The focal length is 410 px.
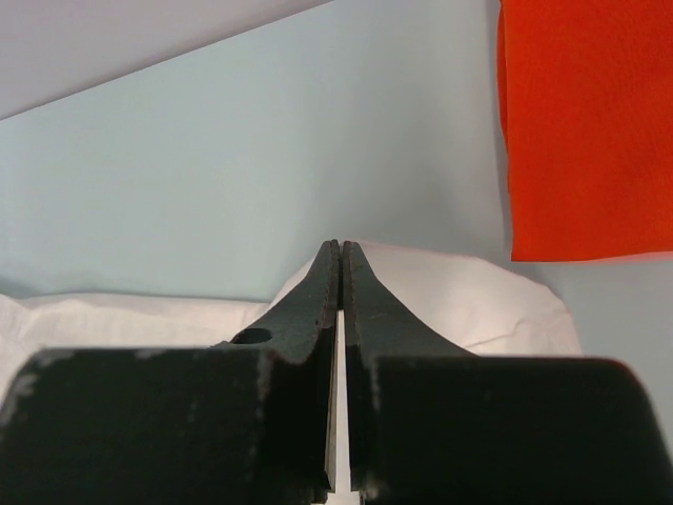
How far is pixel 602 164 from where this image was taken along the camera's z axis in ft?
0.70

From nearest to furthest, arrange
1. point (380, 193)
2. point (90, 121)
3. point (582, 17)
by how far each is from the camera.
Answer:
point (582, 17), point (380, 193), point (90, 121)

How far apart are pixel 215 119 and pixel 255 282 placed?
0.487ft

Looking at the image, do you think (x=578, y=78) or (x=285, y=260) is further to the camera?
(x=285, y=260)

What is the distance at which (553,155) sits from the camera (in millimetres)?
225

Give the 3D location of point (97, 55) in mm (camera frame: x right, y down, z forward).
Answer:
(-203, -167, 338)

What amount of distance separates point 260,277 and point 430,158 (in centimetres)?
15.6

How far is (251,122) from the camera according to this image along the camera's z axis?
34.1 centimetres

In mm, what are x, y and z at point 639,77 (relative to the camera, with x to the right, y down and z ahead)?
(152, -91, 207)

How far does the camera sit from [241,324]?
325mm

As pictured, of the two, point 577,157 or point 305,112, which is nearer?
point 577,157

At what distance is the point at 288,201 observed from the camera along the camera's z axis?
321 millimetres

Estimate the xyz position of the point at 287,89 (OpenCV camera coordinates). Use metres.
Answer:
(-0.043, -0.134, 0.331)

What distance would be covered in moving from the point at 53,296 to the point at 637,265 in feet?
1.62

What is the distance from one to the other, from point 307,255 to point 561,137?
182 millimetres

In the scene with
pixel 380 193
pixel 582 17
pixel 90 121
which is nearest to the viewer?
pixel 582 17

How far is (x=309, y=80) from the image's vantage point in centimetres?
32.4

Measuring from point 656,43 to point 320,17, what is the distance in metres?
0.22

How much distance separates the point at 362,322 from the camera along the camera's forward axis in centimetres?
7.8

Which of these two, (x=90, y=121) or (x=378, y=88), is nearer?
(x=378, y=88)

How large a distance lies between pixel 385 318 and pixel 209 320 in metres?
0.28

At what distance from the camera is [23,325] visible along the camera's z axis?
41.9 cm

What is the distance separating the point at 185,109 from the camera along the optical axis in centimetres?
36.9
